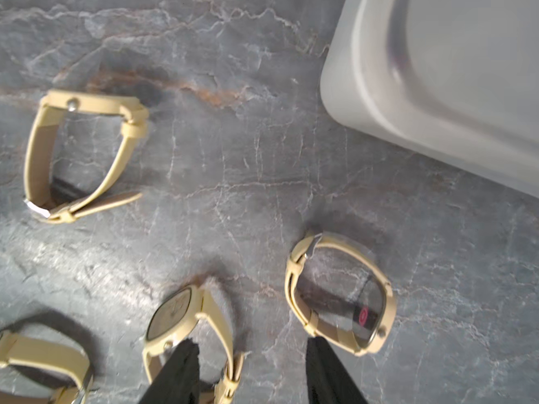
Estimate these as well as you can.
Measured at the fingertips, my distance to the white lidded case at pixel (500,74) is 109 millimeters.
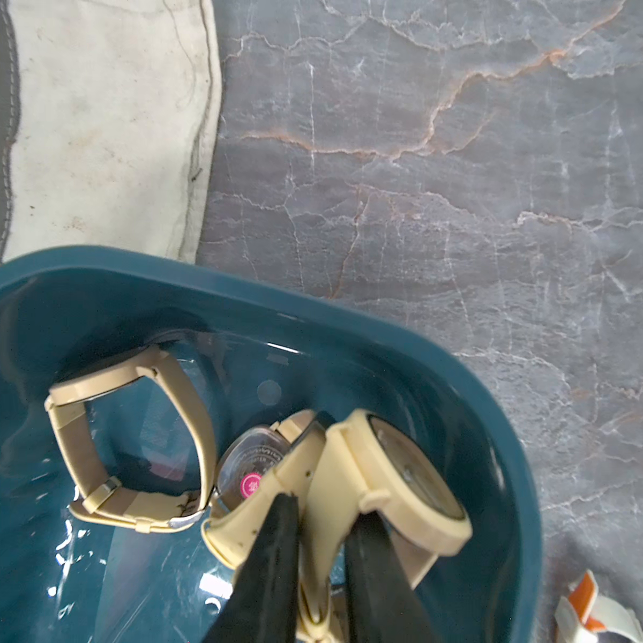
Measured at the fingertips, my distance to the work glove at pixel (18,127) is 191 millimeters.
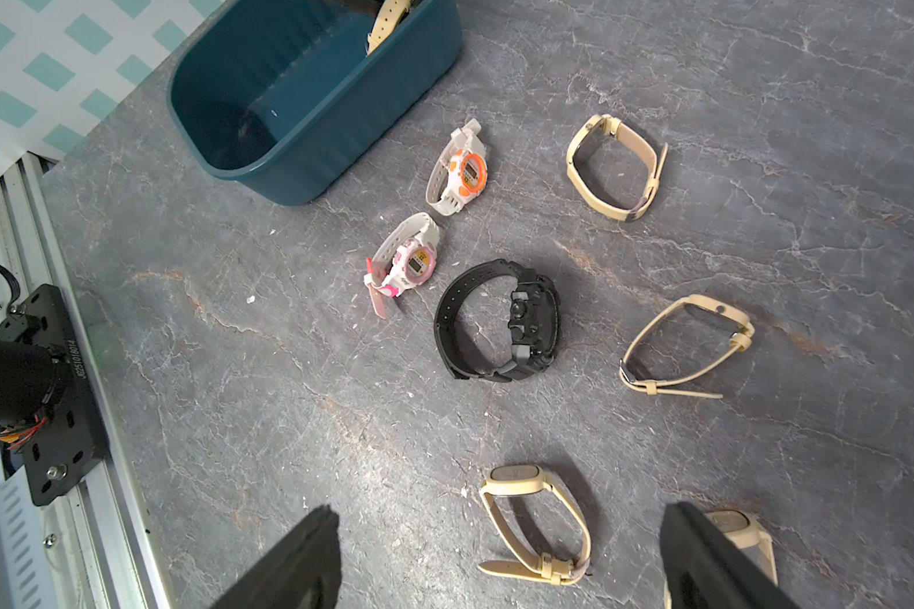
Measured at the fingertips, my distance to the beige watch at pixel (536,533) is 160 millimeters.
